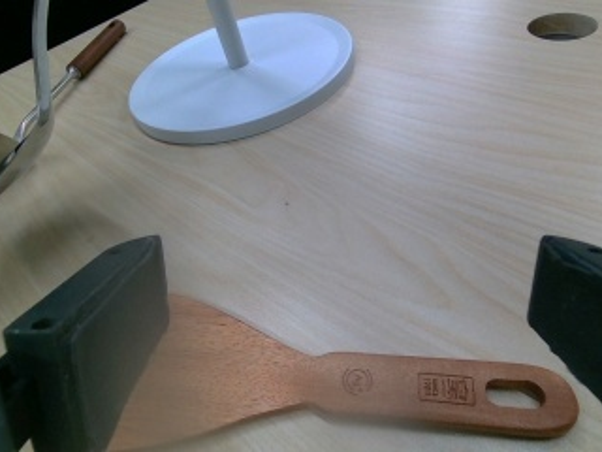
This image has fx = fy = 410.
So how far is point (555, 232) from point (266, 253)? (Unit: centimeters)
14.8
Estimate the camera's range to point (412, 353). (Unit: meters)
0.172
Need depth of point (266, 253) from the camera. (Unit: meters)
0.228
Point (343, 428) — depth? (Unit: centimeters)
15.6
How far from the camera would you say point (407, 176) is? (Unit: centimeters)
24.5
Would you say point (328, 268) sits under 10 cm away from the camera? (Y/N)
N
